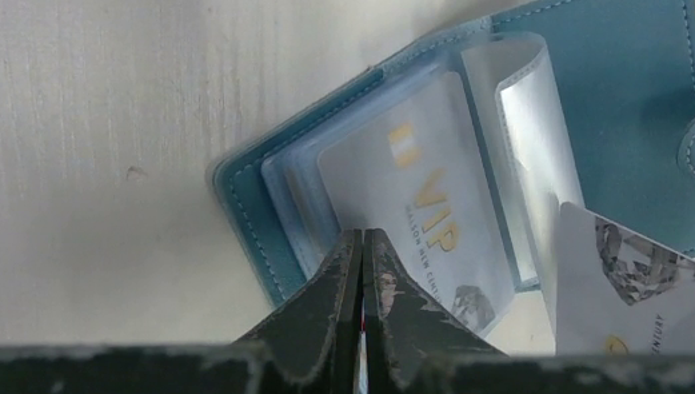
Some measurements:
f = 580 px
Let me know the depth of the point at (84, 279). 4.8 inches
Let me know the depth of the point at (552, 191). 6.1 inches
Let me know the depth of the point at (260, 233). 5.7 inches
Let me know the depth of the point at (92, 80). 4.5 inches
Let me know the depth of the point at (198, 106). 5.1 inches
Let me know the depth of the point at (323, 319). 3.4 inches
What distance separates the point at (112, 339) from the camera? 5.0 inches
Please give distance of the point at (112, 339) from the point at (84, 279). 0.6 inches
